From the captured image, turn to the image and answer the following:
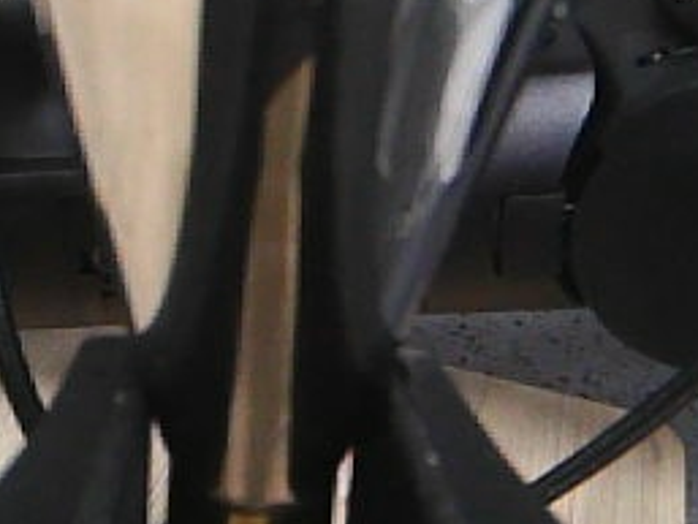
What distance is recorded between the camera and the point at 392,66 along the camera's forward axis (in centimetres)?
7.8

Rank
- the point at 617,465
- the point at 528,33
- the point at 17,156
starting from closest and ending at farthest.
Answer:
1. the point at 528,33
2. the point at 17,156
3. the point at 617,465

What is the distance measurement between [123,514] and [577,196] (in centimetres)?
14.6

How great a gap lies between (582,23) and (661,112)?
0.086 feet

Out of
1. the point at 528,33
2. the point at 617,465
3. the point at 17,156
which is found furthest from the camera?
the point at 617,465

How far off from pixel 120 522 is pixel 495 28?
39mm

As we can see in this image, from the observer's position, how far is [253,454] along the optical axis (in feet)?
0.333

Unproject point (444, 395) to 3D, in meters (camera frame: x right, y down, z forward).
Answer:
(0.007, 0.010, 0.105)

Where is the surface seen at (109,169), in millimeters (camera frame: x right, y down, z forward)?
(-16, -6, 88)

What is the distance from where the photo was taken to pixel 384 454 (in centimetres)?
9.7

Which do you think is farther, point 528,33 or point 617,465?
point 617,465

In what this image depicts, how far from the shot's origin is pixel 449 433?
0.323 feet

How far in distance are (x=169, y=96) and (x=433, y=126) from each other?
0.016m

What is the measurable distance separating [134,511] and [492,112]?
0.035 meters

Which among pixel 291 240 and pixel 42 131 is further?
pixel 42 131

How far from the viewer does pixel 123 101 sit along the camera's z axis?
82mm

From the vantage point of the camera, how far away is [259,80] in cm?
7.7

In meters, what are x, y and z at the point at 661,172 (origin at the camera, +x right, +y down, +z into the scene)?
(0.050, -0.015, 0.219)

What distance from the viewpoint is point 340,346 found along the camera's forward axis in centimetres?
9.5

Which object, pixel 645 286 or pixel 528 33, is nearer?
pixel 528 33

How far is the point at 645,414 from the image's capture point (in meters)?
0.218

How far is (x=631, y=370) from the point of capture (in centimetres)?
32.7
